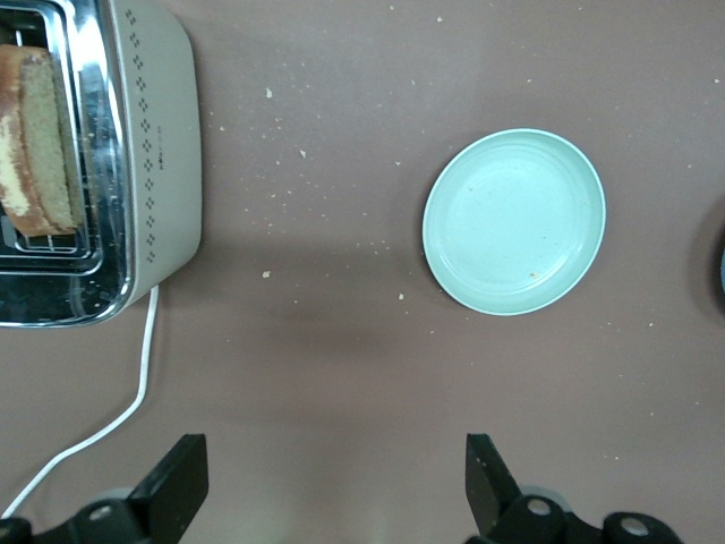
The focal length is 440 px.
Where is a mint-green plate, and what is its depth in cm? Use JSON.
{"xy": [514, 215], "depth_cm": 47.9}
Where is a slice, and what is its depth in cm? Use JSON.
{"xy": [34, 180], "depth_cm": 23.4}
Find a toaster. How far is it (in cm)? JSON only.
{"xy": [119, 51], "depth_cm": 26.1}
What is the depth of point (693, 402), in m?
0.57
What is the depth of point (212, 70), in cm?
41.9
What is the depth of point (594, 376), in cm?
54.7
